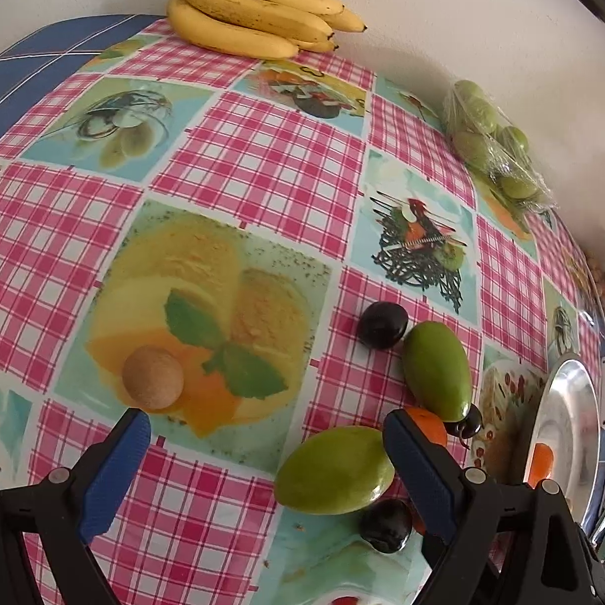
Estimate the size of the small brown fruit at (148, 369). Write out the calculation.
Actual span ≈ 2.7 cm
Edges: (138, 347), (167, 407)
Span in pixels = √((167 − 138)² + (407 − 347)²) = 67 px
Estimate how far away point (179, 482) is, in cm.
12.2
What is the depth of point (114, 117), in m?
0.166
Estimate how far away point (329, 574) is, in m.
0.122
